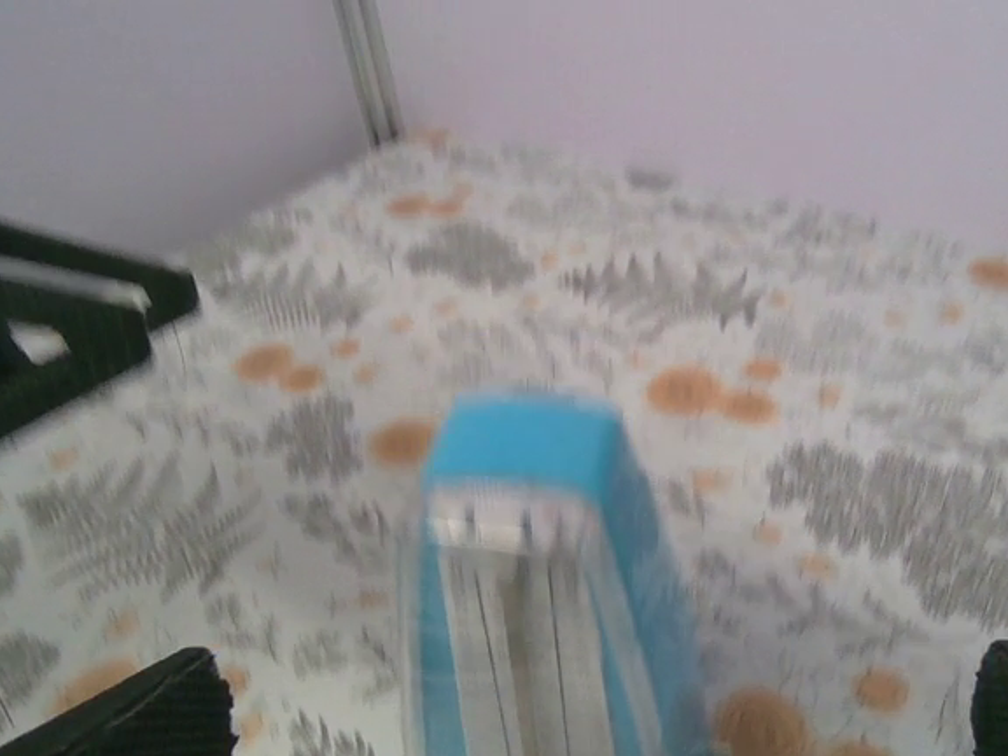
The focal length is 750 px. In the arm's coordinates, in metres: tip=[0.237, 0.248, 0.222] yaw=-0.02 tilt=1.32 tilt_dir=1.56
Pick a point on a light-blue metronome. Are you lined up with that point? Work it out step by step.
Light-blue metronome: at (548, 622)
Spot straight below the gripper: below the image
Error right in the image ~ -0.015 m
Error up in the image ~ 0.042 m
Image right, in the arm's axes = (cos(yaw), sin(yaw)) = (cos(-0.02), sin(-0.02)) = (1.000, -0.020)
Image up, in the arm's axes = (-sin(yaw), cos(yaw)) = (0.020, 1.000)
Move = error right * image right + error up * image up = -0.015 * (1.000, -0.020) + 0.042 * (0.020, 1.000) = (-0.014, 0.042) m
Goal = tip + move = (0.237, 0.248) + (-0.014, 0.042) = (0.223, 0.290) m
Length of the move = sqrt((-0.014)**2 + 0.042**2) = 0.044 m
Lined up (within 0.02 m)? 0.044 >= 0.02, so no
